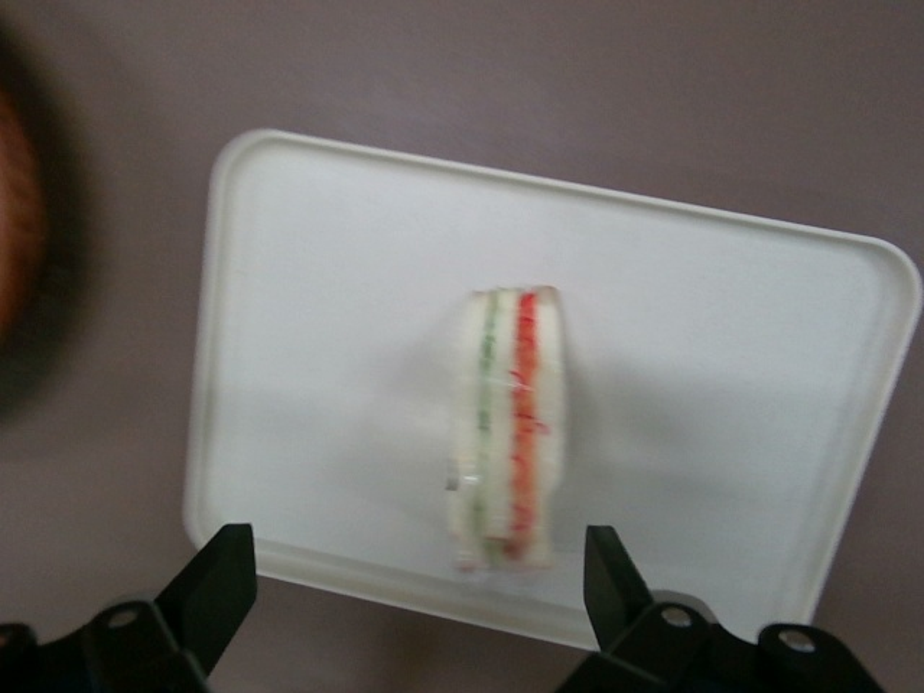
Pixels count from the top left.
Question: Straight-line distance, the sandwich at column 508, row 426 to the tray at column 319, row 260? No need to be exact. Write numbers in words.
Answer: Fifteen centimetres.

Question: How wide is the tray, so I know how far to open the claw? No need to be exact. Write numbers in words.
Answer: Twenty-seven centimetres.

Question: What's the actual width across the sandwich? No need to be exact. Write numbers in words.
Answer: Five centimetres.

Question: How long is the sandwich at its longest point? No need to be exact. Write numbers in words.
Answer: Fourteen centimetres.

